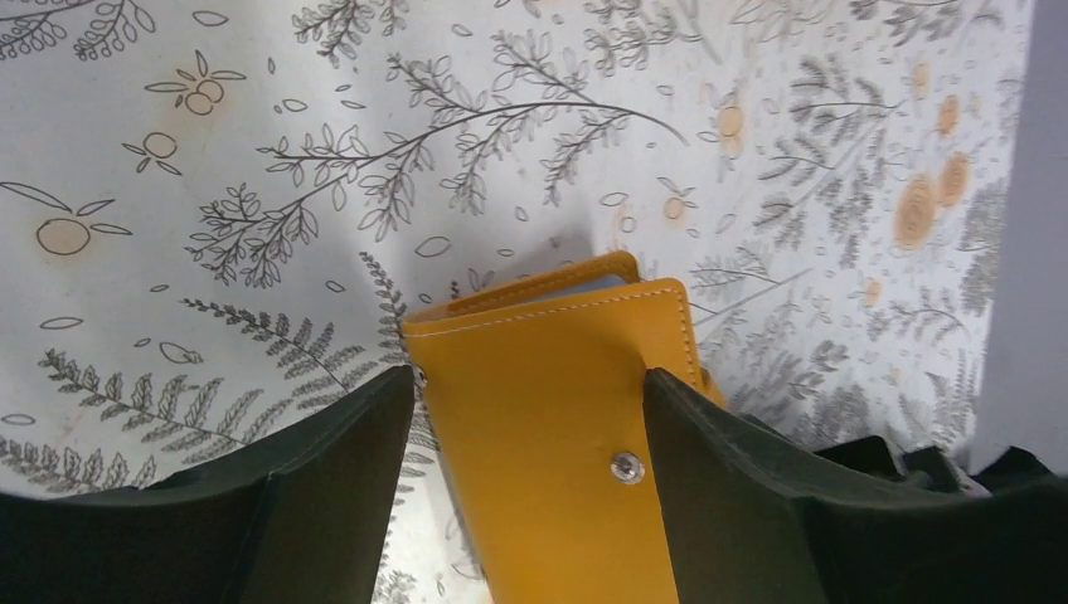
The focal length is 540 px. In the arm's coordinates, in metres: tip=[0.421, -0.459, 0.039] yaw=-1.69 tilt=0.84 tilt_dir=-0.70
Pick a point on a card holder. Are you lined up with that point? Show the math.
Card holder: at (535, 351)
Going straight down, the gripper lands at: (528, 375)
Offset right in the picture ~ -0.002 m
Offset up in the picture ~ 0.009 m
Picture right, in the arm's axes = (cos(yaw), sin(yaw)) = (cos(-1.69), sin(-1.69)) = (-0.119, -0.993)
Picture up, in the arm's axes = (-sin(yaw), cos(yaw)) = (0.993, -0.119)
Move = offset right * picture right + offset up * picture up = -0.002 * (-0.119, -0.993) + 0.009 * (0.993, -0.119) = (0.009, 0.001) m
Target = tip + move = (0.421, -0.459) + (0.009, 0.001) = (0.430, -0.458) m
Distance to move = sqrt(0.009**2 + 0.001**2) = 0.009 m
Lined up (within 0.02 m)? 0.009 < 0.02, so yes
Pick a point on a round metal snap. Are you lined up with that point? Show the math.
Round metal snap: at (629, 468)
Going straight down, the gripper lands at: (528, 375)
Offset right in the picture ~ 0.022 m
Offset up in the picture ~ -0.027 m
Picture right, in the arm's axes = (cos(yaw), sin(yaw)) = (cos(-1.69), sin(-1.69)) = (-0.119, -0.993)
Picture up, in the arm's axes = (-sin(yaw), cos(yaw)) = (0.993, -0.119)
Move = offset right * picture right + offset up * picture up = 0.022 * (-0.119, -0.993) + (-0.027) * (0.993, -0.119) = (-0.029, -0.019) m
Target = tip + move = (0.421, -0.459) + (-0.029, -0.019) = (0.392, -0.478) m
Distance to move = sqrt((-0.029)**2 + (-0.019)**2) = 0.035 m
Lined up (within 0.02 m)? 0.035 >= 0.02, so no
